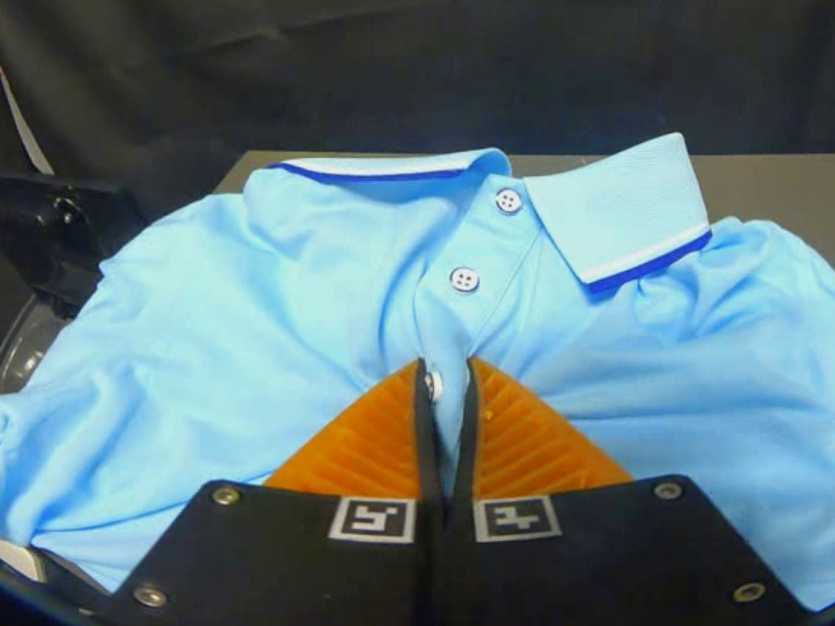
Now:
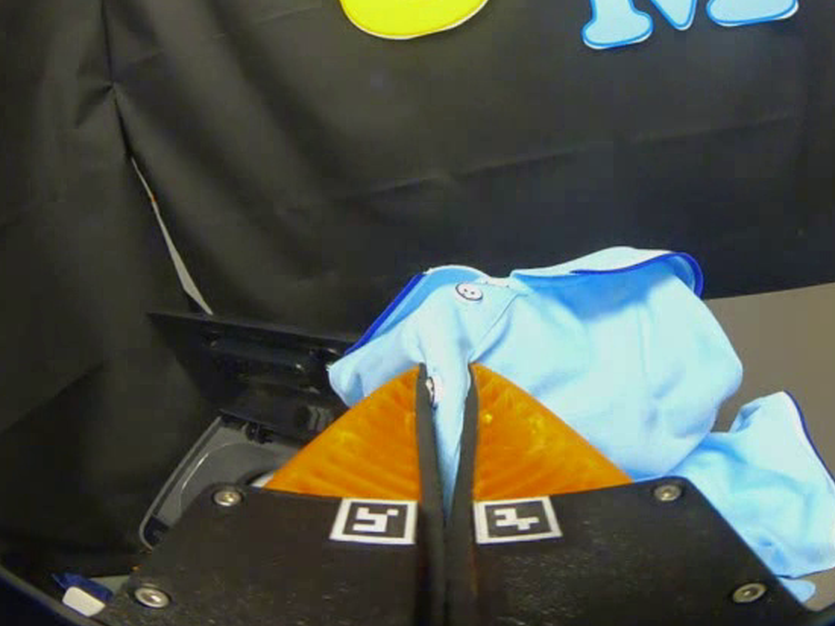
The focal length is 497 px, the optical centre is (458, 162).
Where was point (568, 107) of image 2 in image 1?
out of view
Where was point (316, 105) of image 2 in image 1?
out of view
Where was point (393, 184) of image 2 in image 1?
[219, 45]
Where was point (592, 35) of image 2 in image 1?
out of view
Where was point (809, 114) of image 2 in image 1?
out of view
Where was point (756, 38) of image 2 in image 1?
out of view
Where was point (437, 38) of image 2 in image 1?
out of view
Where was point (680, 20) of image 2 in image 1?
out of view
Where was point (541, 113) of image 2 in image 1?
out of view
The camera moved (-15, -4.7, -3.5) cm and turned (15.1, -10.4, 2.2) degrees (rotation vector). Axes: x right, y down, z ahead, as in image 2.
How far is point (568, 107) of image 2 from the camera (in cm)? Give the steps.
Same point in image 1: out of view, so can't triangulate
Depth by eye ~ 80.5 cm
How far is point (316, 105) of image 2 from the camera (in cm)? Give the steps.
Same point in image 1: out of view, so can't triangulate
Depth by eye ~ 85.9 cm
